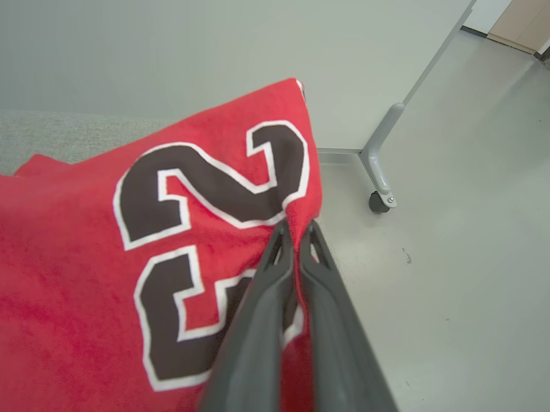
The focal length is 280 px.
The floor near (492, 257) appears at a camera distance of 70.1 centimeters.
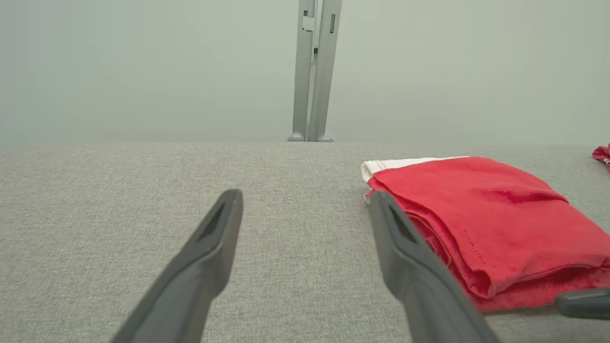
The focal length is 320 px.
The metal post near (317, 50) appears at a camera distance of 67.7 centimeters.
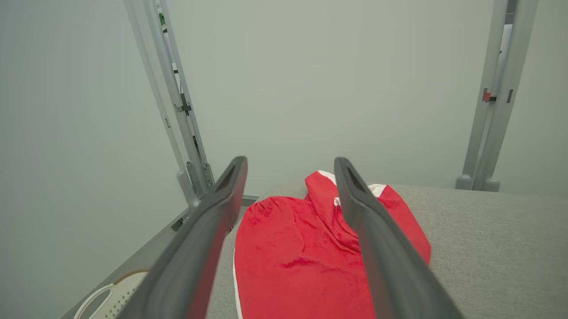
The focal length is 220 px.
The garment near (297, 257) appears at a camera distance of 29.3 centimeters.
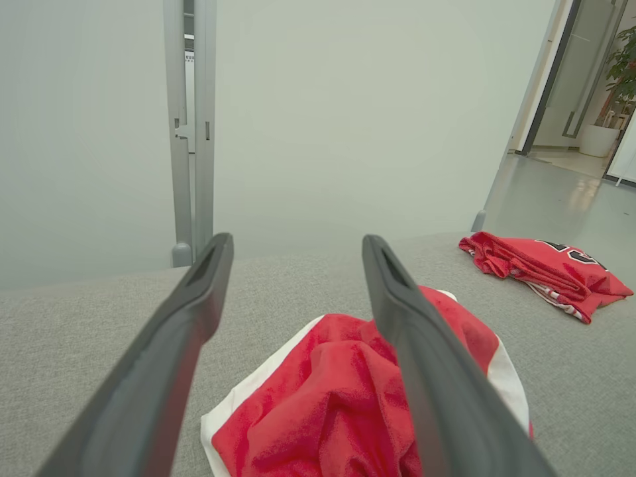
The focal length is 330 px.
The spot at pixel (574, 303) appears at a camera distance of 41.7 centimeters.
